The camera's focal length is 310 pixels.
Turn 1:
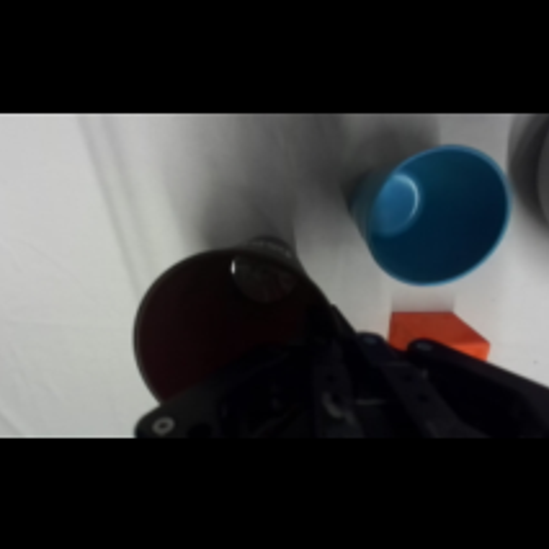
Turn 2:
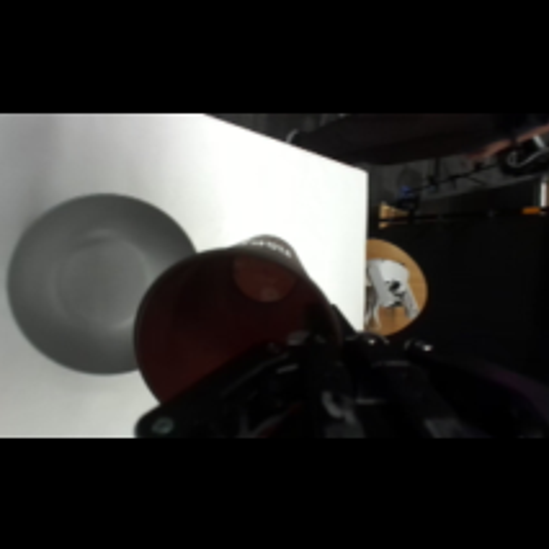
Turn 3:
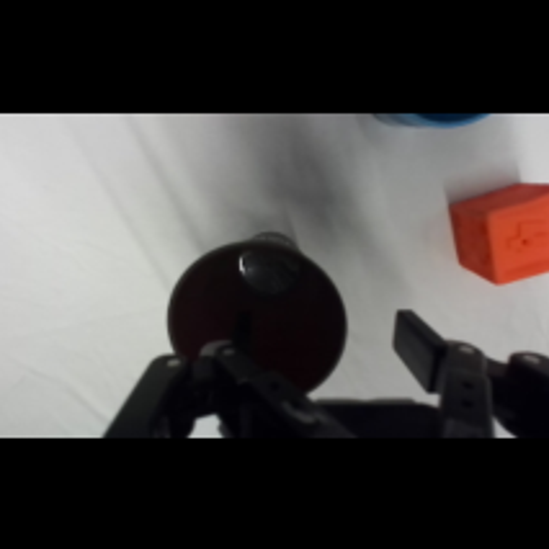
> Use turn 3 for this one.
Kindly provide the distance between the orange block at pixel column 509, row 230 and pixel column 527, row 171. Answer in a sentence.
The vector from the orange block at pixel column 509, row 230 to pixel column 527, row 171 has a length of 68 millimetres.
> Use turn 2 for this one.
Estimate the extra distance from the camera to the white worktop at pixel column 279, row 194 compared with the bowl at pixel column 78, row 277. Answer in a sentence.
The extra depth of the white worktop at pixel column 279, row 194 over the bowl at pixel column 78, row 277 is 168 millimetres.
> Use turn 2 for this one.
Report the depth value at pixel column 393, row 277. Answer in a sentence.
The camera sees pixel column 393, row 277 at a depth of 1151 millimetres.
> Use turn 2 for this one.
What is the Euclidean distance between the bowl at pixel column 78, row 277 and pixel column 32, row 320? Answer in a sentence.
A straight line from the bowl at pixel column 78, row 277 to pixel column 32, row 320 would be 64 millimetres long.
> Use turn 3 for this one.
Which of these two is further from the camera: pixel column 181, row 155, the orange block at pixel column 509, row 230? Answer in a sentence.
Between pixel column 181, row 155 and the orange block at pixel column 509, row 230, the more distant from the lens is pixel column 181, row 155.
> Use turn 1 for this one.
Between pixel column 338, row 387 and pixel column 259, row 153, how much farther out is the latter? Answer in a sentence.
Seen from the camera, pixel column 259, row 153 lies further off than pixel column 338, row 387 by about 148 millimetres.
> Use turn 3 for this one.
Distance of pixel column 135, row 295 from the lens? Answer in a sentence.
Pixel column 135, row 295 is at a depth of 293 millimetres.
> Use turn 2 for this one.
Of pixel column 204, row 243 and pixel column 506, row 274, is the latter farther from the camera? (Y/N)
Y
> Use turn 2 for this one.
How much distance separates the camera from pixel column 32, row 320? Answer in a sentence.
From where the picture was taken, pixel column 32, row 320 is about 271 millimetres away.
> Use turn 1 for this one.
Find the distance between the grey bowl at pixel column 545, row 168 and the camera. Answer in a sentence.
In camera coordinates, the grey bowl at pixel column 545, row 168 has a depth of 208 millimetres.
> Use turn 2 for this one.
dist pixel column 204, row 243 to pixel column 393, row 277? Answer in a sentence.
Measured point to point, pixel column 204, row 243 and pixel column 393, row 277 are 909 millimetres apart.
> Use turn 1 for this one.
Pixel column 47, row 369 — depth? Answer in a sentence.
The distance between the lens and pixel column 47, row 369 is 295 millimetres.
